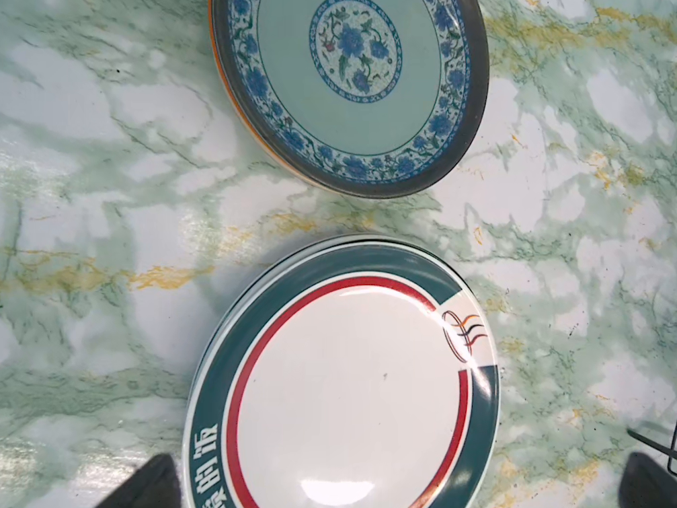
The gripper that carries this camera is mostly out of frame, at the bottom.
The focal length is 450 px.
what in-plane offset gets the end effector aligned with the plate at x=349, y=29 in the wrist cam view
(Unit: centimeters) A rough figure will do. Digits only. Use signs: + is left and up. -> 2, 7
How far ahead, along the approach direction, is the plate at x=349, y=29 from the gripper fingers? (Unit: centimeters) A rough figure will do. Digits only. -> 19
